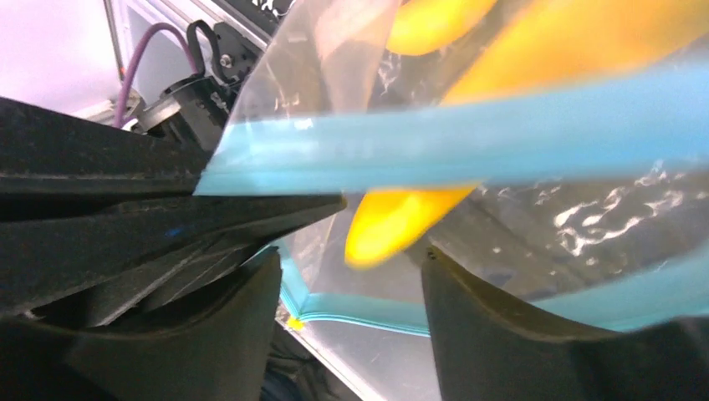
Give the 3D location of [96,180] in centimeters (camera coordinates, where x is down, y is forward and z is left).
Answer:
(-0.5, 7.4, 5.4)

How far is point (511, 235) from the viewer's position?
0.339 metres

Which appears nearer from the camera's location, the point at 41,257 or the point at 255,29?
the point at 41,257

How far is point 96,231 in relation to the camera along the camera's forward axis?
0.234 feet

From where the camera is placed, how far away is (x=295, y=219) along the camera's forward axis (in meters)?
0.105

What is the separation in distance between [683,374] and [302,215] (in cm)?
8.7

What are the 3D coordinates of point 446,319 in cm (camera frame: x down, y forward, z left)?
(3.2, 10.1, -2.5)

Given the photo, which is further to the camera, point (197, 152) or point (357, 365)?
point (357, 365)

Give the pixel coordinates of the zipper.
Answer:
(468, 142)

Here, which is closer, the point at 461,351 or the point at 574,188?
the point at 461,351

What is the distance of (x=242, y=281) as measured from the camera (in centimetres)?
10.0

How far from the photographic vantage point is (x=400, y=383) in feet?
2.084

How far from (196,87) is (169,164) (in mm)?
254

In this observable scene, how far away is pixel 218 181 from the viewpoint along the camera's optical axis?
0.089 m

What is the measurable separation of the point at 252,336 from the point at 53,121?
0.069 m

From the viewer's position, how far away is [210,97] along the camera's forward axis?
309 millimetres

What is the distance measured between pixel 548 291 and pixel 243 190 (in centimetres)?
34.9

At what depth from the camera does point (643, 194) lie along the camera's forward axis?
25.4 cm
